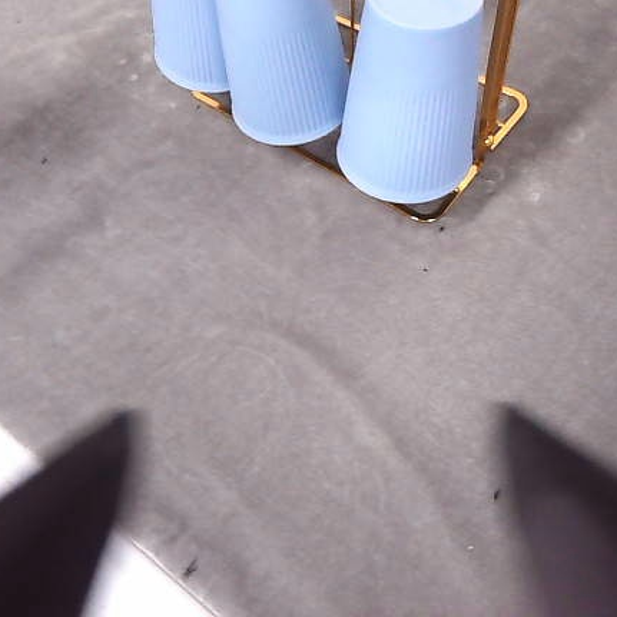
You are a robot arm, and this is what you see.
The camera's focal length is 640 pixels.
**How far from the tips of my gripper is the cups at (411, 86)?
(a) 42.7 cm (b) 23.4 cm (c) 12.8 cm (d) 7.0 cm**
(b)

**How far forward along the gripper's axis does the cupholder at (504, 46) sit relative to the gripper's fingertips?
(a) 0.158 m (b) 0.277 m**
(b)

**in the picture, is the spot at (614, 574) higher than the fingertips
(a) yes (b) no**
(b)

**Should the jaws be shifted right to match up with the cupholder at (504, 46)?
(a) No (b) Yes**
(b)

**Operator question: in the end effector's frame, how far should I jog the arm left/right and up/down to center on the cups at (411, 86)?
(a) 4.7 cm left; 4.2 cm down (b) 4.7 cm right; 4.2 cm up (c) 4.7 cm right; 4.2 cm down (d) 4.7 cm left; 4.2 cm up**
(b)

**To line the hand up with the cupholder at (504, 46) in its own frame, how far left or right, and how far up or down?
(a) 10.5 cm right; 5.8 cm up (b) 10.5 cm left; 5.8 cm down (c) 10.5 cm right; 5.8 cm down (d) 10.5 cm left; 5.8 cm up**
(a)

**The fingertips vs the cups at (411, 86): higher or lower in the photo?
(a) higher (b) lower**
(b)

